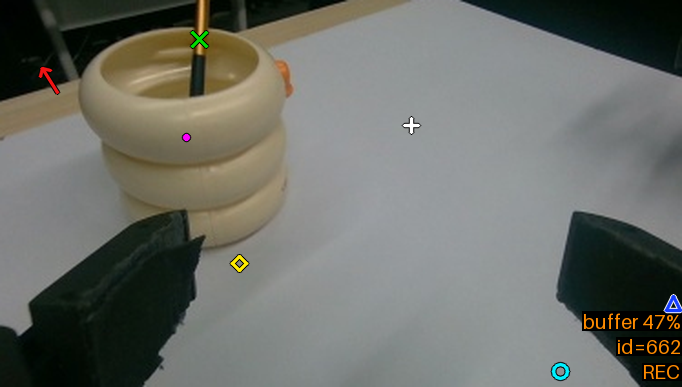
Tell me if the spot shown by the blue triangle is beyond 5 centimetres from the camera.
yes

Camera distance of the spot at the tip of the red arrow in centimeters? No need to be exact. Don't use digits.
one hundred sixty-one centimetres

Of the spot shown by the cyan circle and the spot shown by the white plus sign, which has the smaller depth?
the spot shown by the cyan circle

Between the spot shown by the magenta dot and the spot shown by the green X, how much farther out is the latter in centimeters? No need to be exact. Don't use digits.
four centimetres

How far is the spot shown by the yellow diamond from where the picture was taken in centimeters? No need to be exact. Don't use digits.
twenty-four centimetres

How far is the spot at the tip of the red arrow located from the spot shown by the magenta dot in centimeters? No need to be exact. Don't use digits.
one hundred eighty-nine centimetres

